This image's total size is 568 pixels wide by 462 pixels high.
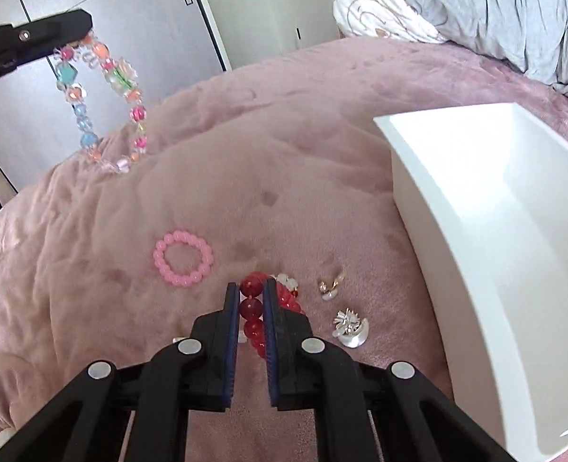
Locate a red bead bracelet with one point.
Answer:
(251, 310)

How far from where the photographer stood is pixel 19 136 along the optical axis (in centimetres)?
112.4

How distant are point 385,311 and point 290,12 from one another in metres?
2.649

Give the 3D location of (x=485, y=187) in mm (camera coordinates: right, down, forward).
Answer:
(246, -47, 289)

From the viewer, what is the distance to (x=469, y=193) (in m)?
0.287

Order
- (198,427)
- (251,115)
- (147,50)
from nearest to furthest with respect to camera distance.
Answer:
1. (198,427)
2. (251,115)
3. (147,50)

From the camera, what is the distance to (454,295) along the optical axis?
0.151 meters

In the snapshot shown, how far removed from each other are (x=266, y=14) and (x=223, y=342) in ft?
8.668

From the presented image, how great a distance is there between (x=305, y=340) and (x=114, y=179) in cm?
46.1

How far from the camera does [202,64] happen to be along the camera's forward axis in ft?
4.904

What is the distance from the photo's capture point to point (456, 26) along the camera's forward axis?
525 mm

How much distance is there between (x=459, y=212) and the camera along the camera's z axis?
274mm

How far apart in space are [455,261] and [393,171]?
0.171 metres

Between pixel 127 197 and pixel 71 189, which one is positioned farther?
pixel 71 189

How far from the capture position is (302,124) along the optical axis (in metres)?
0.434

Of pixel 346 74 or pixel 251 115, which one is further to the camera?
pixel 346 74

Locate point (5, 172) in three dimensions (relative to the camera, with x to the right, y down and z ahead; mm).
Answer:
(-1728, -342, 1171)

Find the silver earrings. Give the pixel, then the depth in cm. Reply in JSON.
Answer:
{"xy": [350, 327], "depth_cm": 21.6}

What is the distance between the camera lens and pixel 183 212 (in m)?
0.345
